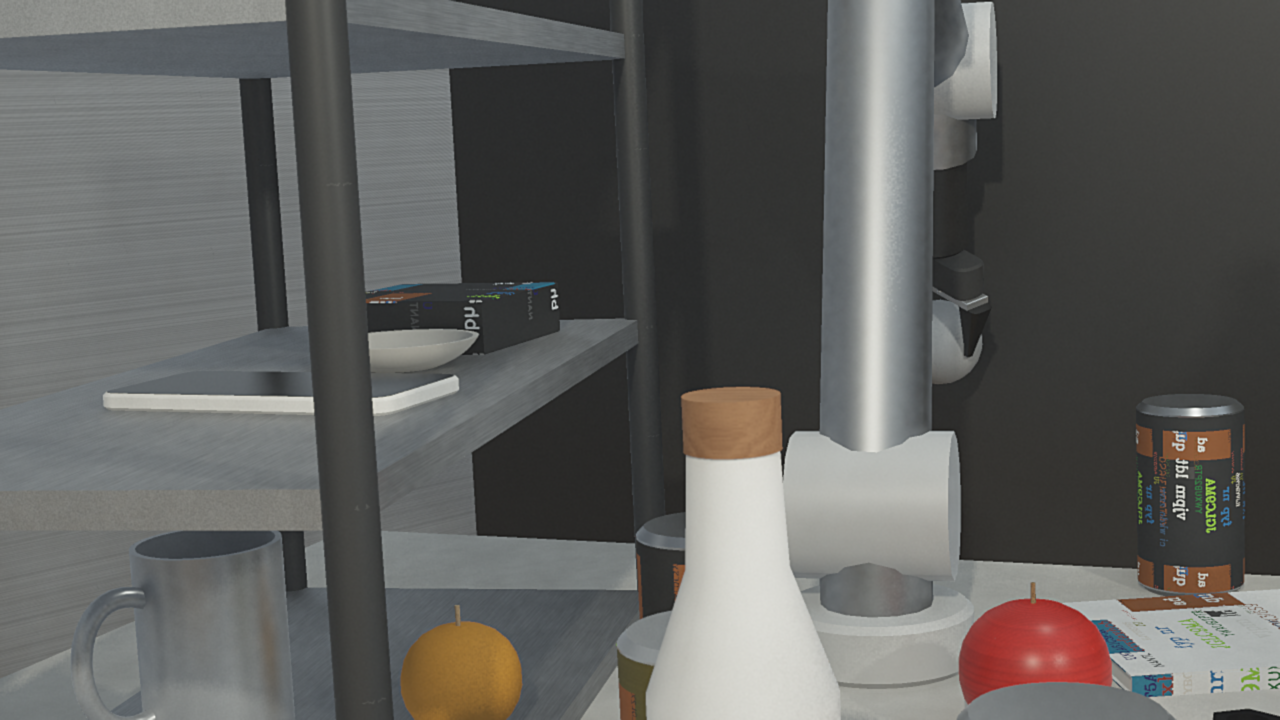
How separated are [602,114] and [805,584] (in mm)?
534

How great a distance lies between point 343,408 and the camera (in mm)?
610

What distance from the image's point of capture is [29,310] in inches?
116.87

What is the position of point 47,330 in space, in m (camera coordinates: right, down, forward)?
(-0.995, -0.050, 2.993)

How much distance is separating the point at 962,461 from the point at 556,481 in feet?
1.233

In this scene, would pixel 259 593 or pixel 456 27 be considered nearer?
pixel 456 27

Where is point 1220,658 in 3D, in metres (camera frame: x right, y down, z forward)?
(0.315, 0.162, 0.966)

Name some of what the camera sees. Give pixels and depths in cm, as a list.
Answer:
- can [1190,494]: 111.3 cm
- mug [199,628]: 83.9 cm

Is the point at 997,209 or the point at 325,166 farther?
the point at 997,209

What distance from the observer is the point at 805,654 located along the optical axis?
1.752ft

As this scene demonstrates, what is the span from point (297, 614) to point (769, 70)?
638 mm

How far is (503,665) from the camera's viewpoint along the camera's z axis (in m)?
0.872

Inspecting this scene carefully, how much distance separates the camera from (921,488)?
0.970 m

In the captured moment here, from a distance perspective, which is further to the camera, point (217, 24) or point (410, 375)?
point (410, 375)

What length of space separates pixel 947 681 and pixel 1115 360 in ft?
1.704

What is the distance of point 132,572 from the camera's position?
2.803 feet

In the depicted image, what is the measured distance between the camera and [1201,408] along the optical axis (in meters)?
1.109

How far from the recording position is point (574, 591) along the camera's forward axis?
115.7cm
